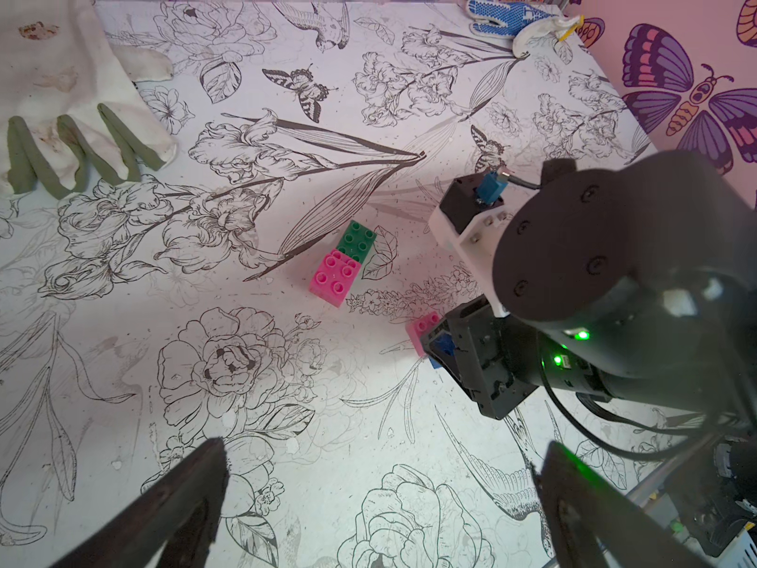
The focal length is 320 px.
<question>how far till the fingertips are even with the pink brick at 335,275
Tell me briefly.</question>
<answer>Still 178 mm.</answer>
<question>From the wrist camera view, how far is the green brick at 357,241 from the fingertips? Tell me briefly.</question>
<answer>251 mm, roughly.</answer>
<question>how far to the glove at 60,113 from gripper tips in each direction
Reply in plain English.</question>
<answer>Estimate: 313 mm to the left, 83 mm up and 279 mm forward.</answer>
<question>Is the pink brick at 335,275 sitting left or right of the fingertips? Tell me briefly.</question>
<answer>Left, as far as I can tell.</answer>
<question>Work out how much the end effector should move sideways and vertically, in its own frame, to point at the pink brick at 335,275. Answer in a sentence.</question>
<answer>To line the gripper up with the pink brick at 335,275 in its own frame, it should move 42 mm to the left and 31 mm down.</answer>
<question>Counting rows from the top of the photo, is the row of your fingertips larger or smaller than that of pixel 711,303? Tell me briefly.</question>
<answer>The row number is larger for the fingertips.</answer>
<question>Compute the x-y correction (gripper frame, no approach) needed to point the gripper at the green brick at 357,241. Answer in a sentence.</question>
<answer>The alignment correction needed for the green brick at 357,241 in gripper coordinates is 29 mm to the left and 29 mm down.</answer>
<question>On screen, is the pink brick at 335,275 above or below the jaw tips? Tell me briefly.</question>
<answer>The pink brick at 335,275 appears above the jaw tips in the frame.</answer>
